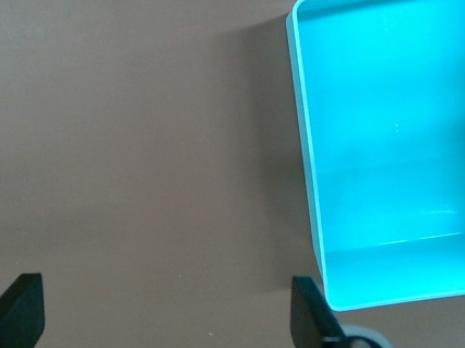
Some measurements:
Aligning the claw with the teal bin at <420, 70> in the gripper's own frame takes 10.5 inches to the right and 3.7 inches up.
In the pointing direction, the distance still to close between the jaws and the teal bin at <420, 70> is 12.8 inches.
